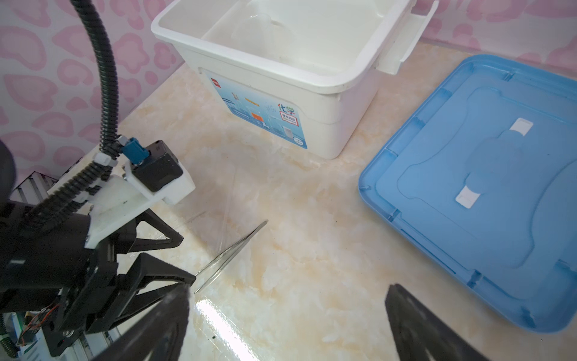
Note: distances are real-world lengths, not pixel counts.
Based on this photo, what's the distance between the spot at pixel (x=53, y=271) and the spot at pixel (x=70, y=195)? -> The 3D distance between the spot at pixel (x=53, y=271) and the spot at pixel (x=70, y=195) comes to 61mm.
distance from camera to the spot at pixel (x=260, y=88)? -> The camera sees the spot at pixel (x=260, y=88) at a depth of 267mm.
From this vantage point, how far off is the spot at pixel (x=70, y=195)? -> The camera is separated from the spot at pixel (x=70, y=195) by 142mm.
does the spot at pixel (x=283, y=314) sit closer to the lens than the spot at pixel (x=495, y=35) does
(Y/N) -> Y.
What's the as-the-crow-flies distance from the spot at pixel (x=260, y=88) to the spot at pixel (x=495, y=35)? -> The segment joining the spot at pixel (x=260, y=88) and the spot at pixel (x=495, y=35) has a length of 445mm.
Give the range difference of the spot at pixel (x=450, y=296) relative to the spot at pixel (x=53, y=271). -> How much farther the spot at pixel (x=450, y=296) is than the spot at pixel (x=53, y=271) from the camera: 85mm.
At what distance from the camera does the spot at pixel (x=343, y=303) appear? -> From the lens, the spot at pixel (x=343, y=303) is about 256mm away.
